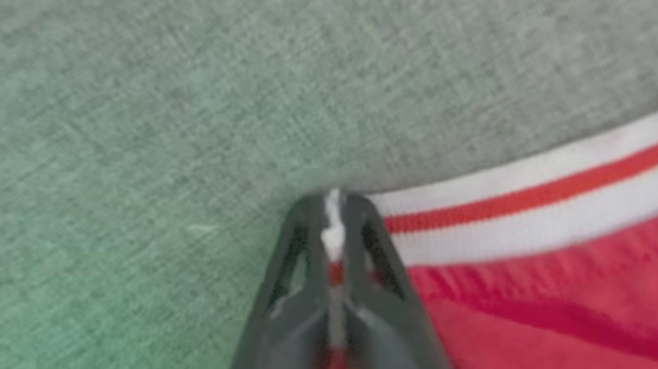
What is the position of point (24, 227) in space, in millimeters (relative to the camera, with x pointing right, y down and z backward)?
(-43, 6, -83)

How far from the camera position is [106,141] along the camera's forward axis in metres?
0.079

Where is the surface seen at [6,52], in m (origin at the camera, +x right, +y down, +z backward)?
(-0.042, -0.017, -0.076)

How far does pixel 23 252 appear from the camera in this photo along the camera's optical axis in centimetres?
8.5

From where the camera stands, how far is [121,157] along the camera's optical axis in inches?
3.16

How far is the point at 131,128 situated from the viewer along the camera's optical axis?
0.079m

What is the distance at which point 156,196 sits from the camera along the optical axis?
8.4cm

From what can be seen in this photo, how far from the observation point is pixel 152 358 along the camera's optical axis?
0.092 meters

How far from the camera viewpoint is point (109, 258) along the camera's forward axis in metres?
0.086

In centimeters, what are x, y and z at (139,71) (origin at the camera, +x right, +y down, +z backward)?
(-2.5, -1.5, -7.6)

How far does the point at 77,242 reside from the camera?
0.085 meters

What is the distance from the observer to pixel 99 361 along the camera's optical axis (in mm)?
91
